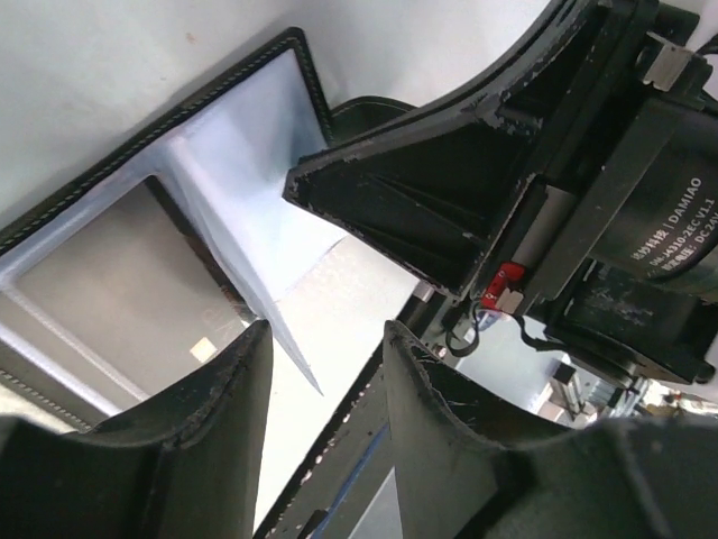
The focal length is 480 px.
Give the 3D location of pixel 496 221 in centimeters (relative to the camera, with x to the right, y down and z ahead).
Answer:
(4.4, -1.5, 15.7)

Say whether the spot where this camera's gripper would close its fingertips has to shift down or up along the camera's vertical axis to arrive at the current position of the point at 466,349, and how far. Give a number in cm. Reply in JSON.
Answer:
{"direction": "down", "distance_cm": 4.2}

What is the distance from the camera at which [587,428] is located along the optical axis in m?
0.037

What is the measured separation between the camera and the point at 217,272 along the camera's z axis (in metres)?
0.202

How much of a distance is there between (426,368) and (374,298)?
20.4 centimetres

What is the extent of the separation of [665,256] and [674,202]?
0.018 meters

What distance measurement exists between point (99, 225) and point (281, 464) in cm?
20.4

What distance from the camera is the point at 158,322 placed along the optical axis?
19.0 centimetres

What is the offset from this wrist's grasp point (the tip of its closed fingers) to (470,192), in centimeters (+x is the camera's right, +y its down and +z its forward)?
(4.8, -4.5, 1.9)

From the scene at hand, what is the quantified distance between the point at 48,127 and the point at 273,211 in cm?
9.0

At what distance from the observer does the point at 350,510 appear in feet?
1.310

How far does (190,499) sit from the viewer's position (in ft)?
0.196

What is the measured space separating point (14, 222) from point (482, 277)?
0.151 metres

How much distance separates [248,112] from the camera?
0.582 feet

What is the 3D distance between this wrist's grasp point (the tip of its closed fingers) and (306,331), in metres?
0.122

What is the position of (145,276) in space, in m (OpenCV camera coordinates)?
(-0.081, 0.003, 0.177)

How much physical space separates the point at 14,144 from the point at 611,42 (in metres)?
0.164

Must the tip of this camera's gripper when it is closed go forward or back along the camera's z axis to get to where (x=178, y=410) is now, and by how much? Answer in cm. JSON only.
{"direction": "back", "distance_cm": 7.1}

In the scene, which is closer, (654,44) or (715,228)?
(654,44)

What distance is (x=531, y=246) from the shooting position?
0.522 feet

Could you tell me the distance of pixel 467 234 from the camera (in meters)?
0.167

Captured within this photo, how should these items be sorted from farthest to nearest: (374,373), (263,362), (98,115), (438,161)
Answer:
1. (374,373)
2. (438,161)
3. (98,115)
4. (263,362)

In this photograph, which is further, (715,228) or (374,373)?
(374,373)

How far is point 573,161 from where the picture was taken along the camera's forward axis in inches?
5.60

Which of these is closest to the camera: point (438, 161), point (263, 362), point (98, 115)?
point (263, 362)

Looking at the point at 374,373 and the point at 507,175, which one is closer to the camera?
the point at 507,175

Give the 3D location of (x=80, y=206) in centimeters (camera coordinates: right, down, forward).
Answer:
(-9.0, -2.0, 15.0)
